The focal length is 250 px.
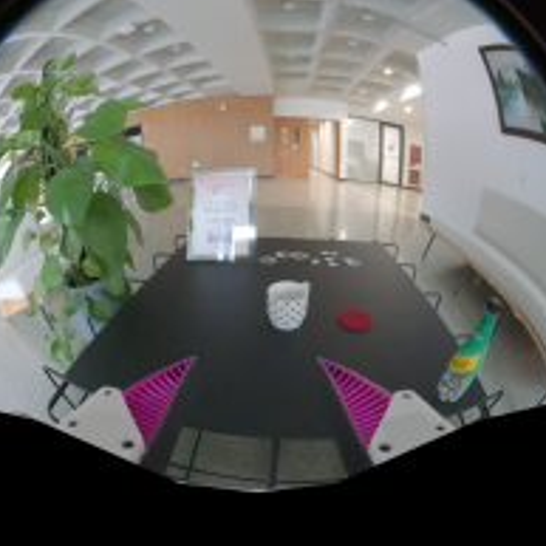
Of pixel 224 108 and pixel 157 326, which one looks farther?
pixel 224 108

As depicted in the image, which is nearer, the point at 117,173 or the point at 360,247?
the point at 117,173

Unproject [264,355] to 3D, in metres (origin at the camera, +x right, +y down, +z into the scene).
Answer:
(-0.015, 0.163, 0.474)

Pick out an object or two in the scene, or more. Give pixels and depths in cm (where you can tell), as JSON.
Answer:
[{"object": "dark table", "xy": [224, 335], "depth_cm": 52.1}, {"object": "large potted plant", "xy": [69, 193], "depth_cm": 39.5}, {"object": "yellow cap", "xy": [462, 360]}, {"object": "white cup", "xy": [287, 304], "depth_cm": 50.7}, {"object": "white sign", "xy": [222, 216], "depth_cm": 85.2}]

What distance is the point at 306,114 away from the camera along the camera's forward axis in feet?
20.06

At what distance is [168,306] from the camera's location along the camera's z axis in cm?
60.5

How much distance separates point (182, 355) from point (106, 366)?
170 millimetres

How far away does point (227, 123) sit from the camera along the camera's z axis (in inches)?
241.28

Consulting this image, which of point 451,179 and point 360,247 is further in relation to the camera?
point 451,179

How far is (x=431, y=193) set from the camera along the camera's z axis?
311.1cm

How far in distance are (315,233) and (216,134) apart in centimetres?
547.8

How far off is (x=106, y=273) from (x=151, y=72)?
5.39 m

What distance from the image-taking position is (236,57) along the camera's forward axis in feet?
10.58

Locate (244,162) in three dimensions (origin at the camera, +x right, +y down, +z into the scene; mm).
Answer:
(-785, -3190, 6639)

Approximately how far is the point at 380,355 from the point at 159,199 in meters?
0.93

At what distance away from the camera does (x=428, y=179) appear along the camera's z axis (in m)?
3.13

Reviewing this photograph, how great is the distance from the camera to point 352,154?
20.465 ft

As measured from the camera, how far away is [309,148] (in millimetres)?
6639
